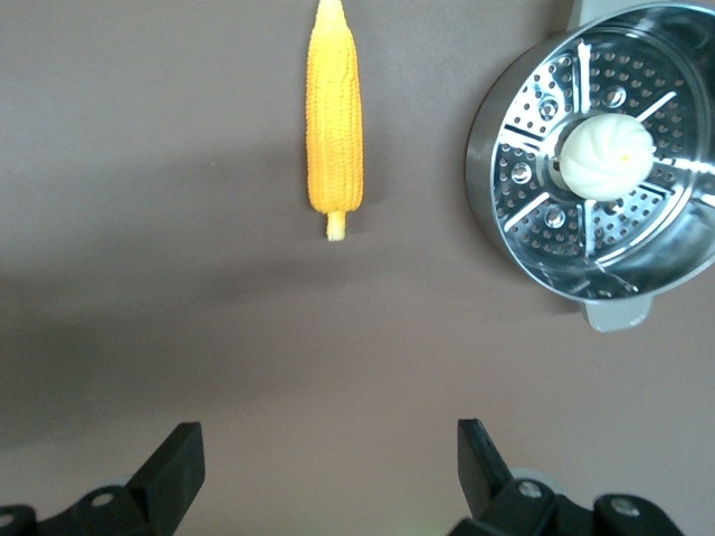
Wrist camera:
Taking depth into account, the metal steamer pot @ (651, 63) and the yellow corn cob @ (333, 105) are 0.287 m apart.
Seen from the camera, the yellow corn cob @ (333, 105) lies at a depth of 0.363 m.
